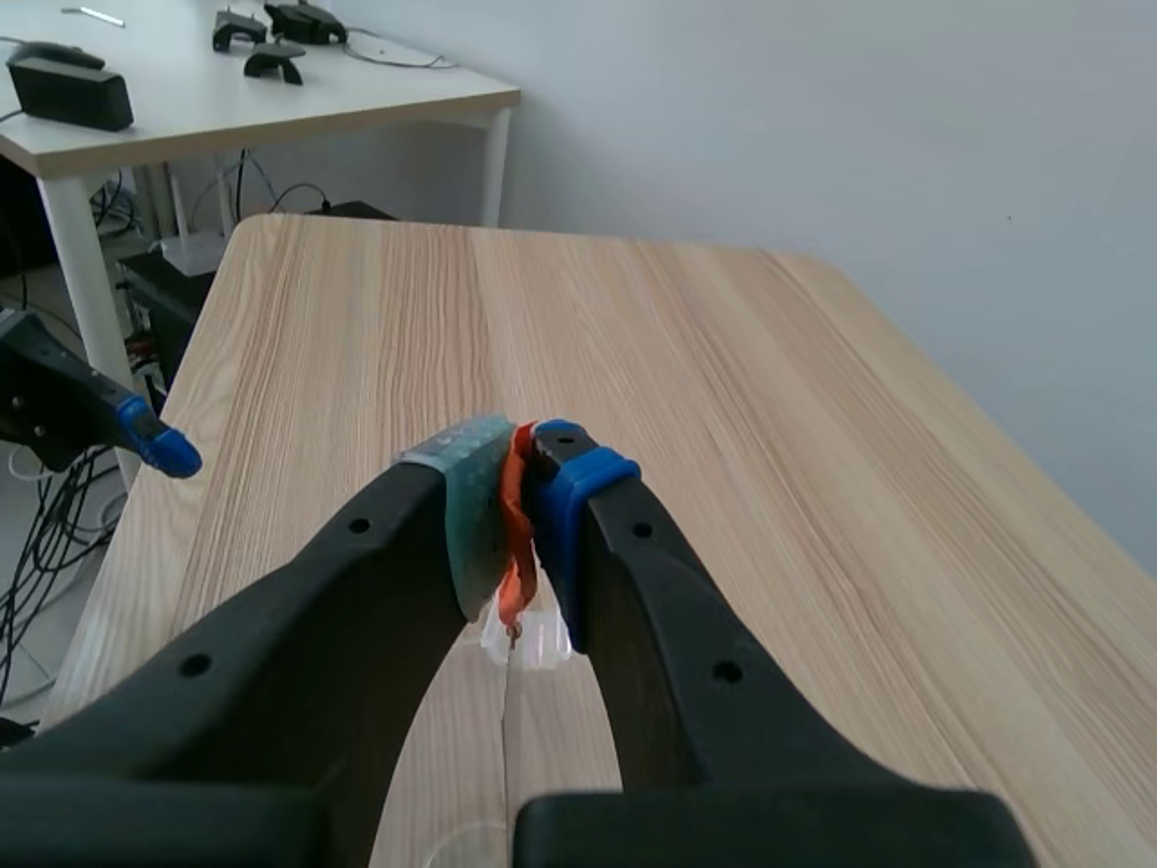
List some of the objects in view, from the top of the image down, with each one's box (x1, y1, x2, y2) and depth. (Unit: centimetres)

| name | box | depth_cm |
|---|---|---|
| white table | [0, 0, 521, 387] | 84.3 |
| black plastic part | [212, 11, 268, 52] | 101.4 |
| black plastic part | [5, 40, 105, 71] | 81.6 |
| black plastic part | [244, 43, 306, 85] | 94.8 |
| black plastic part | [7, 58, 134, 132] | 70.3 |
| black plastic part | [0, 157, 58, 304] | 175.4 |
| black plastic part | [306, 201, 398, 221] | 130.4 |
| black plastic part | [119, 251, 215, 387] | 97.7 |
| clear plastic piece | [398, 416, 513, 622] | 11.0 |
| black plastic part | [0, 465, 465, 864] | 7.1 |

